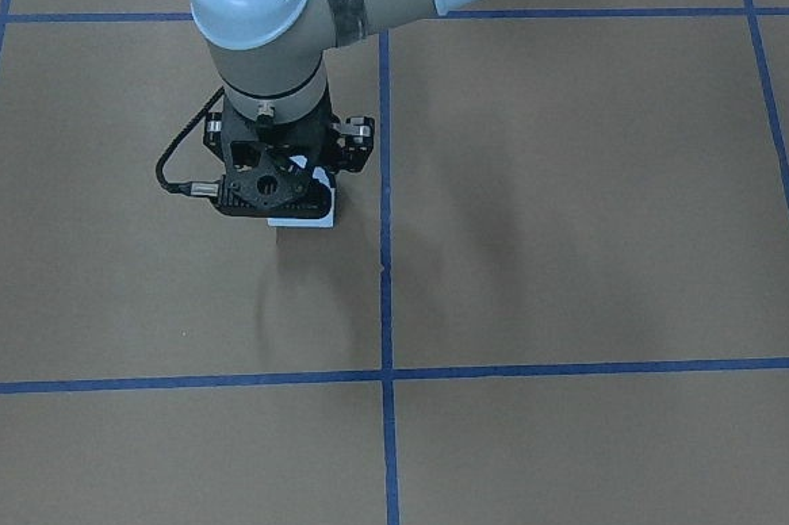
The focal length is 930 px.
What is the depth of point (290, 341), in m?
0.844
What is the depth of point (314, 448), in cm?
80.7
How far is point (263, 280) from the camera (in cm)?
86.6
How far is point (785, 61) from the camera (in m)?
1.005
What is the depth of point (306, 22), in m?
0.578
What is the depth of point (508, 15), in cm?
100.7
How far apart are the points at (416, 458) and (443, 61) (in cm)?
41.5
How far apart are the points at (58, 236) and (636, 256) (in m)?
0.546
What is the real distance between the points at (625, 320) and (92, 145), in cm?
54.4
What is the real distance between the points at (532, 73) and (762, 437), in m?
0.427
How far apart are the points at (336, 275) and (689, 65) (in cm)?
43.8
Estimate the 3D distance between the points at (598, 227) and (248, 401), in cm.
36.5
